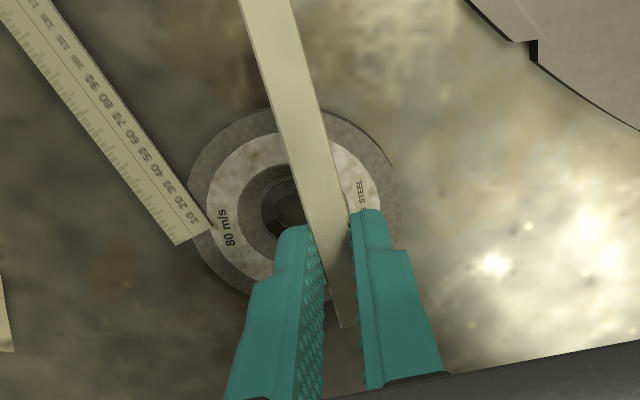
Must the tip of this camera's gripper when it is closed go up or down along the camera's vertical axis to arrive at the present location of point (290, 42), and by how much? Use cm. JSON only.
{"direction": "up", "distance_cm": 5.7}

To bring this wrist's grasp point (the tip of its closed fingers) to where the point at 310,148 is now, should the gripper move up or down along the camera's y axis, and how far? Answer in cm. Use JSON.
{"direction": "up", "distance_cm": 3.0}

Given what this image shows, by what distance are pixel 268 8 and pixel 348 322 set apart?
104 millimetres

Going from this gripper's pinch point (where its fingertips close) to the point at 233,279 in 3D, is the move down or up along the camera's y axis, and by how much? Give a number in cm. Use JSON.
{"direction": "down", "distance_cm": 3.0}

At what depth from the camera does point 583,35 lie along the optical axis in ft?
0.654

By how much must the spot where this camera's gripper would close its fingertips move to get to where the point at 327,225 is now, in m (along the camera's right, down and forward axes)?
(-0.003, -0.006, -0.008)

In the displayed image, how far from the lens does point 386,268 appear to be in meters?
0.111

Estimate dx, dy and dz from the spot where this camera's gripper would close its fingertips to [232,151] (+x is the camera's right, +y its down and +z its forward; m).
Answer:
(-0.049, -0.039, 0.074)

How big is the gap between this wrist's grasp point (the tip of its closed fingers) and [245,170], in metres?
0.094

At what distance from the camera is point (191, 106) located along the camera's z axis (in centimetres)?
22.6

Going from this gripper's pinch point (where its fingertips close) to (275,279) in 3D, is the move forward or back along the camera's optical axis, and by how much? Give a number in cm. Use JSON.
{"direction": "back", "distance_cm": 3.2}

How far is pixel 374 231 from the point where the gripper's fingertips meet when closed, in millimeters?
25

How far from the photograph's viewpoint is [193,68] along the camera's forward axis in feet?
0.715

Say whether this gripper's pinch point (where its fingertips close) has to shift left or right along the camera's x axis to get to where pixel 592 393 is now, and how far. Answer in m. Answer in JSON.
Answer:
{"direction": "right", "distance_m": 0.027}

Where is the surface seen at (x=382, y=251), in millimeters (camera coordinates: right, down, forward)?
(16, 14, 119)

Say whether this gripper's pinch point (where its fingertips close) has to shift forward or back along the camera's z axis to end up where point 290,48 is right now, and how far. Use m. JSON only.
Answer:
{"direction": "back", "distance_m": 0.029}

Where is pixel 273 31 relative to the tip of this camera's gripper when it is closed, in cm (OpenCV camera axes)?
(-1.8, -6.0, -3.1)

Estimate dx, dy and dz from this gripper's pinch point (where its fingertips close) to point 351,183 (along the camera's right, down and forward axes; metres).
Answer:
(0.011, -0.023, 0.079)
